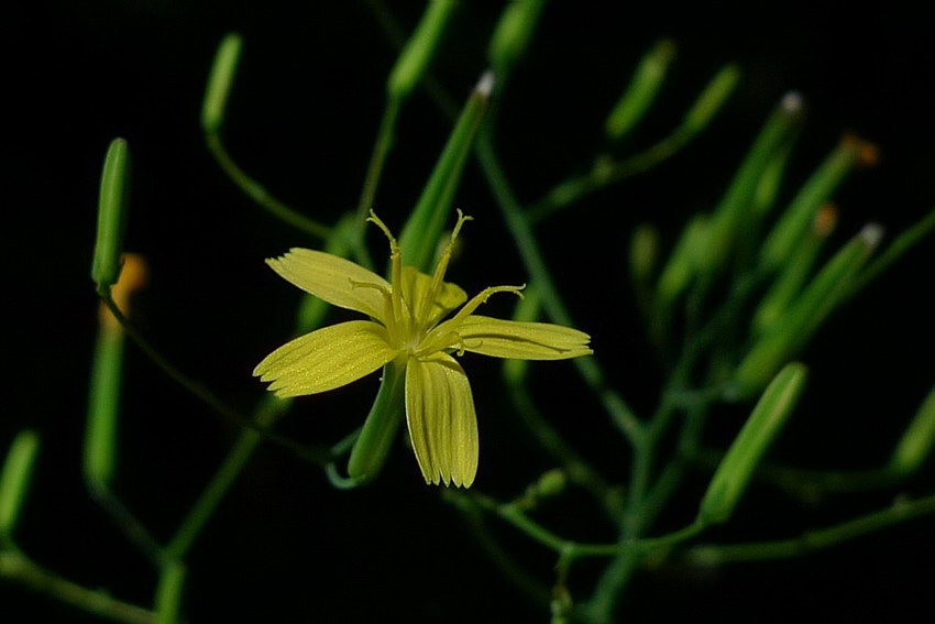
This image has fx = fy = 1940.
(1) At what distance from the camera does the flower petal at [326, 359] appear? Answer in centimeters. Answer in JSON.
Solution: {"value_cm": 6.3}
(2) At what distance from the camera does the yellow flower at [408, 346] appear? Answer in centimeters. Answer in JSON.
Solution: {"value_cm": 6.5}
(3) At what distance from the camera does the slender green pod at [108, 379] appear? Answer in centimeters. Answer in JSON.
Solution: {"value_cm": 7.7}
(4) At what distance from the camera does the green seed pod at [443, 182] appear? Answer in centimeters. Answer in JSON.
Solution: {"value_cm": 6.7}
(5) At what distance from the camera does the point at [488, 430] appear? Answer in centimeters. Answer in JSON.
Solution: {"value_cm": 10.3}
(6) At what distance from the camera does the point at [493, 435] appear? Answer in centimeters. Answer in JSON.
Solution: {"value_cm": 10.3}
